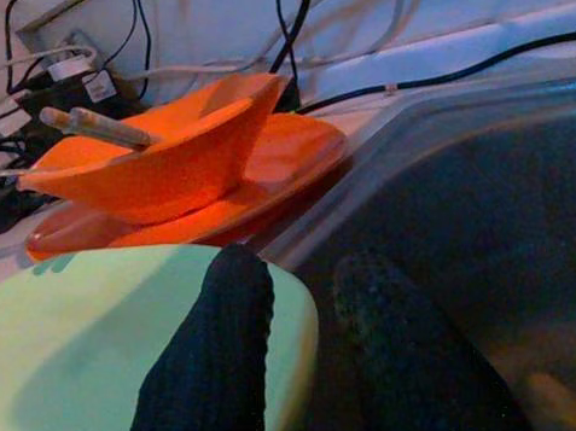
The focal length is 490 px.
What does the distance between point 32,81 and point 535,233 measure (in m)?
0.623

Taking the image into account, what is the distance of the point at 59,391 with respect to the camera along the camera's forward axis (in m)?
0.187

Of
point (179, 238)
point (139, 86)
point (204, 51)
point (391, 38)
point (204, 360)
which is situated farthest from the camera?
point (139, 86)

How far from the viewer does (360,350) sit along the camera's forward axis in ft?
0.266

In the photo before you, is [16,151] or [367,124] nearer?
[367,124]

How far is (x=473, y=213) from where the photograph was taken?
1.025 feet

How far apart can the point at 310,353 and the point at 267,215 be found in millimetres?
146

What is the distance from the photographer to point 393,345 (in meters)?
0.074

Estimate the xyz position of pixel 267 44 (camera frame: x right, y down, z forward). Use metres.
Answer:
(-0.021, -0.174, 0.491)

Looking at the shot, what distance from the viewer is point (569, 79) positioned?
0.313m

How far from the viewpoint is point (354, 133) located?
1.206 ft

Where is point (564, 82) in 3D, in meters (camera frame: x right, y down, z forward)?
(0.177, -0.085, 0.313)

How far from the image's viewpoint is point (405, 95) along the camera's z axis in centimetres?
41.7

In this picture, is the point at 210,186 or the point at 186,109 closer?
the point at 210,186

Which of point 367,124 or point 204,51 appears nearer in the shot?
point 367,124

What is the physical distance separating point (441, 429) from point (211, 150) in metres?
0.228

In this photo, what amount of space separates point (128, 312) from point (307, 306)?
0.348 ft

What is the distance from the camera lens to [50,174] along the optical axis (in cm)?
25.5

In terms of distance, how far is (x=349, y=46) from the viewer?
0.466 m

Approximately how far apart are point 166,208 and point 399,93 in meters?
0.239

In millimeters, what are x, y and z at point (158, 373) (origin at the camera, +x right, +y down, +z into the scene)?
(-19, 23, 68)

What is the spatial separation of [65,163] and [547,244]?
0.343 meters

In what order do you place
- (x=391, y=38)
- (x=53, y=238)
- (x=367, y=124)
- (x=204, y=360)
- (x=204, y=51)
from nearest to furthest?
(x=204, y=360), (x=53, y=238), (x=367, y=124), (x=391, y=38), (x=204, y=51)
